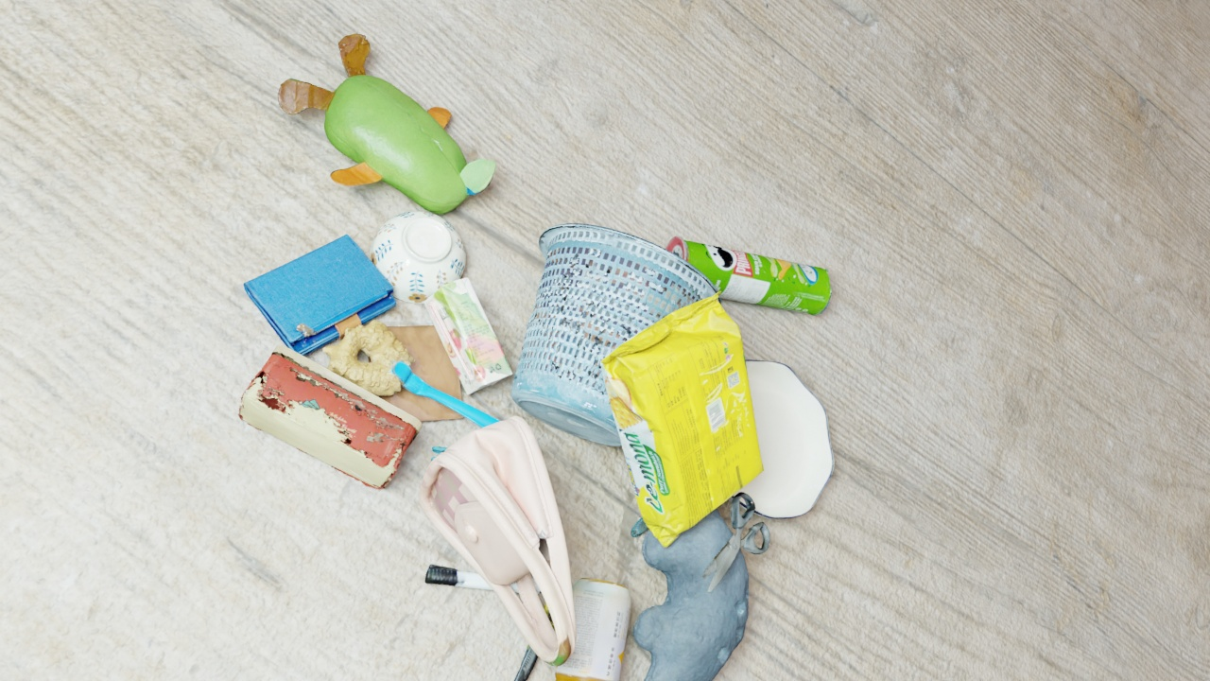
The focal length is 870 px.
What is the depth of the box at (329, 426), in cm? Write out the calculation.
Edge pixels: (253, 378), (402, 457)
Actual size ~ 17.3 cm
Apparent size = sqrt((402 - 253)**2 + (457 - 378)**2) = 169 px
Distance from the camera = focal length * actual size / apparent size = 870 * 17.3 / 169 = 89.1 cm
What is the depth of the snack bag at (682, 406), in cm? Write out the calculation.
Edge pixels: (661, 318), (714, 509)
Actual size ~ 21.2 cm
Apparent size = sqrt((714 - 661)**2 + (509 - 318)**2) = 198 px
Distance from the camera = focal length * actual size / apparent size = 870 * 21.2 / 198 = 93.2 cm
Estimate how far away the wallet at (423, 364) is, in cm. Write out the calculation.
Edge pixels: (423, 325), (423, 422)
Actual size ~ 11.0 cm
Apparent size = 422 - 325 = 97 px
Distance from the camera = focal length * actual size / apparent size = 870 * 11.0 / 97 = 98.7 cm
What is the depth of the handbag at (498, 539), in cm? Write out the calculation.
Edge pixels: (469, 432), (556, 665)
Actual size ~ 24.7 cm
Apparent size = sqrt((556 - 469)**2 + (665 - 432)**2) = 249 px
Distance from the camera = focal length * actual size / apparent size = 870 * 24.7 / 249 = 86.3 cm
